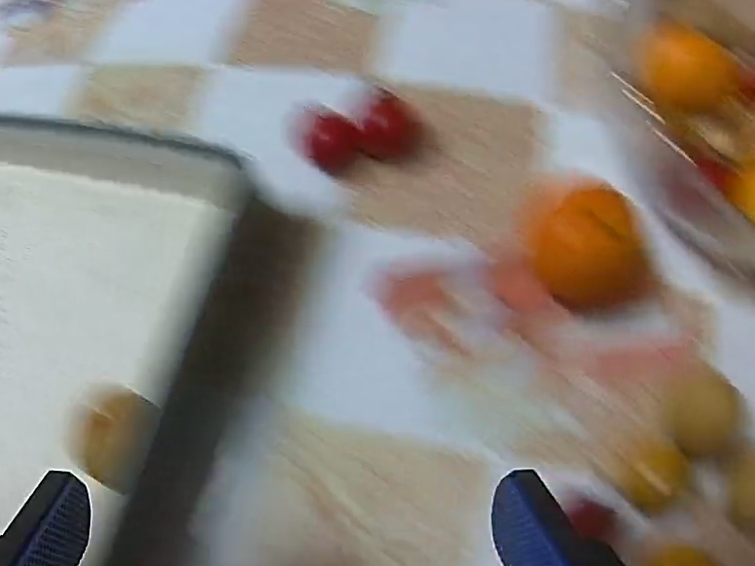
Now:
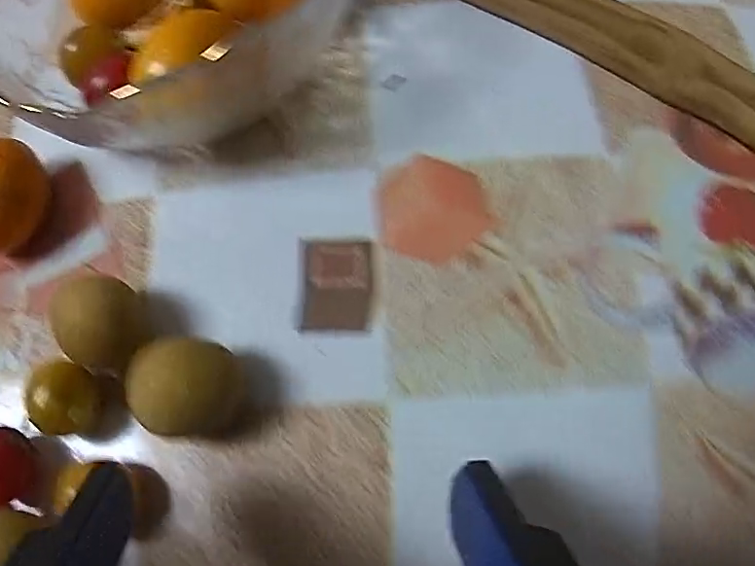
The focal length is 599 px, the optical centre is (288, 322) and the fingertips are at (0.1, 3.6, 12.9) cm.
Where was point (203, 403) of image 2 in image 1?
out of view
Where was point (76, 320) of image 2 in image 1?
[711, 411]
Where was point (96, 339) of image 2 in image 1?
[717, 431]
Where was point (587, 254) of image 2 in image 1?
out of view
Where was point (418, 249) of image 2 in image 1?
out of view
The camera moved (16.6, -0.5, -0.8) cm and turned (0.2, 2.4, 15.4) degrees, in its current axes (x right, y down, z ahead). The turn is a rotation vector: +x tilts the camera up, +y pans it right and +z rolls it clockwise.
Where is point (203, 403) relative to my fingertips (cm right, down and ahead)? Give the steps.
Match in image 1: out of view, so can't triangulate
Depth by eye ≈ 13.5 cm
Right of the camera = (x - centre x) * depth / focal length = (203 - 288) * 13.5 / 599 = -1.9 cm
Down from the camera = (y - centre y) * depth / focal length = (403 - 322) * 13.5 / 599 = 1.8 cm
Offset = (right, down, depth) - fingertips = (-1.9, 1.8, 13.5) - (0.1, 3.6, 12.9) = (-2.0, -1.8, 0.6) cm
Between the fingers? maybe
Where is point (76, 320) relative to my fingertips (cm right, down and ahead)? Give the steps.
Match in image 1: (711, 411)
Lens distortion: too large to triangulate
Depth by eye ≈ 14.4 cm
Right of the camera ≈ -5.3 cm
Down from the camera ≈ 0.0 cm
Offset = (right, down, depth) - fingertips = (-5.3, 0.0, 14.4) - (0.1, 3.6, 12.9) = (-5.4, -3.6, 1.5) cm
Between the fingers? no
